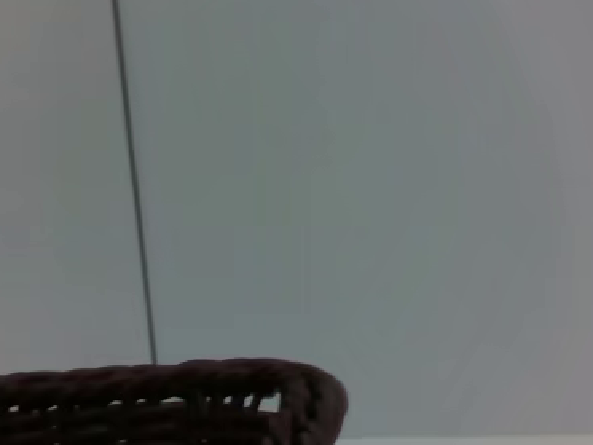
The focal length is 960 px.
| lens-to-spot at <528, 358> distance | 564 millimetres |
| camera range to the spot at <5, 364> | 604 millimetres |
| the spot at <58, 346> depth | 595 millimetres |
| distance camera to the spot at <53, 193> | 569 millimetres |
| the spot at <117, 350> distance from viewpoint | 592 millimetres |
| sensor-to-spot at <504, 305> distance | 558 millimetres |
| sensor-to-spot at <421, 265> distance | 558 millimetres |
